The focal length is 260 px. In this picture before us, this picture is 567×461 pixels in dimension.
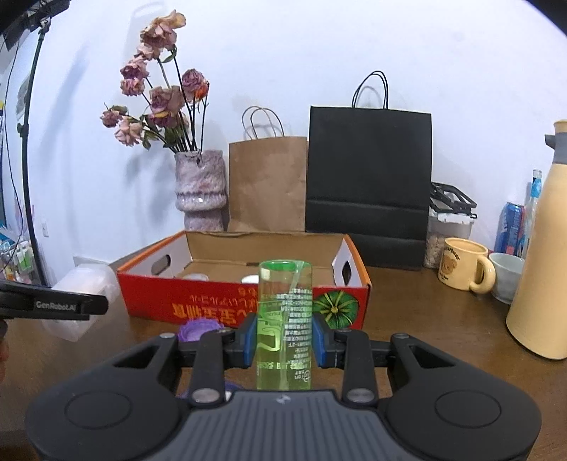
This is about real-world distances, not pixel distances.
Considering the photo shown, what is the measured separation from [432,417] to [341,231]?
19.89 inches

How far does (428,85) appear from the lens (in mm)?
466

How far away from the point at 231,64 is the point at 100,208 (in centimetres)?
76.0

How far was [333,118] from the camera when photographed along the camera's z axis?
1.561 feet

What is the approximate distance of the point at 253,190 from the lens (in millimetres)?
614

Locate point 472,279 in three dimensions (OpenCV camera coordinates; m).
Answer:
(0.349, 0.044, 0.398)

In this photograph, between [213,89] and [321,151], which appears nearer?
[321,151]

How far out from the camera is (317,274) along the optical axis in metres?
0.49

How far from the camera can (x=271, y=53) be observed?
1.775 ft

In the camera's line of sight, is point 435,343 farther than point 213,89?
No

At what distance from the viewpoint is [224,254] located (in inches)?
20.88

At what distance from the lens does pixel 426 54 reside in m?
0.43

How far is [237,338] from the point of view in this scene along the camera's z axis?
0.10 meters

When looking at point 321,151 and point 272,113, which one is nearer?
point 321,151

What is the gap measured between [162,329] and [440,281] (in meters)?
0.49

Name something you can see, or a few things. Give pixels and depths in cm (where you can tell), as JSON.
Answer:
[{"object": "cream flask", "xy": [542, 255]}, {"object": "clear green bottle", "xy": [285, 319]}, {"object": "blue can", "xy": [510, 227], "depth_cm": 46.8}, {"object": "small cup", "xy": [507, 275], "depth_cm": 33.1}, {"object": "tray", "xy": [213, 305], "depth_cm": 30.5}, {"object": "yellow mug", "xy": [464, 270], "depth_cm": 40.0}]

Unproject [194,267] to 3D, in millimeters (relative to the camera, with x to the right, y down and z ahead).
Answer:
(-184, 23, 513)

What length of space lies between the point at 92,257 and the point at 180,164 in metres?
0.80
